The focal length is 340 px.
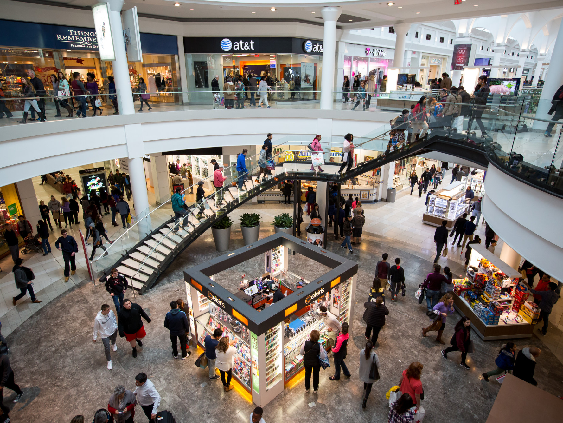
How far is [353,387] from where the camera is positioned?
685cm

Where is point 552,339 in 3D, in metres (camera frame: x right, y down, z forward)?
(6.68, 3.15, 8.28)

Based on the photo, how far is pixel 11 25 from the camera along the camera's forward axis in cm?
1290

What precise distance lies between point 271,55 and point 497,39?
82.9ft

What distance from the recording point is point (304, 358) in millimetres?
6316

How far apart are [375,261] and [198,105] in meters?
9.71

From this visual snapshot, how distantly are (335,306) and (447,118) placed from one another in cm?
616

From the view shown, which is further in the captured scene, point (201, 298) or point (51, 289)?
point (51, 289)

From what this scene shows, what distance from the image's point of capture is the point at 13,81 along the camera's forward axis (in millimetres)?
14473

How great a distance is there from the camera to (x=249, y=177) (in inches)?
491

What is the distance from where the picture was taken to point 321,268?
1153 cm

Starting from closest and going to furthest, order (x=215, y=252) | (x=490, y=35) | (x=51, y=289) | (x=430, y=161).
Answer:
(x=51, y=289)
(x=215, y=252)
(x=430, y=161)
(x=490, y=35)

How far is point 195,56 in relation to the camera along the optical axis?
61.9ft

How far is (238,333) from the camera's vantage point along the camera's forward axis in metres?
6.58

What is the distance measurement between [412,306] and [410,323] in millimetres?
791

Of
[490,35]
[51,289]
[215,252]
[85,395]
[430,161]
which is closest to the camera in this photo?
[85,395]

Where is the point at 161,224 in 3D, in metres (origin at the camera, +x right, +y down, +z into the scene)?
(-4.29, 0.48, 12.16)

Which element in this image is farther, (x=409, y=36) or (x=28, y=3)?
(x=409, y=36)

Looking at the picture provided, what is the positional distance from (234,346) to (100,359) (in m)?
3.18

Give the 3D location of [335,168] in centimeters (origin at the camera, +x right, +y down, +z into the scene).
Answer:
(204, -162, 1261)

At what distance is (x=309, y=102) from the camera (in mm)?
15486

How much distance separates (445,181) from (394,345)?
17.9m

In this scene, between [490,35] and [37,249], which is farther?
[490,35]
